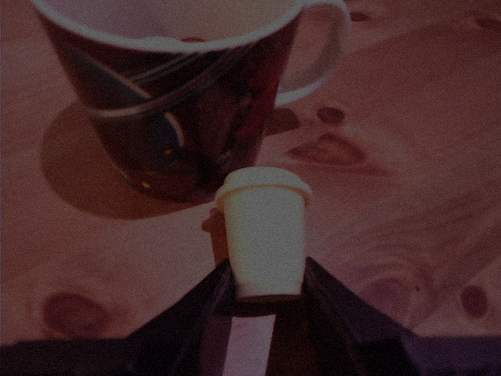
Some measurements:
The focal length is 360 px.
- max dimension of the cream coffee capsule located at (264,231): 4 cm.
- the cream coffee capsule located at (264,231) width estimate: 3 cm.
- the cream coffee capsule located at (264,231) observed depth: 12 cm.
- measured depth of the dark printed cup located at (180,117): 10 cm.
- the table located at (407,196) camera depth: 17 cm.
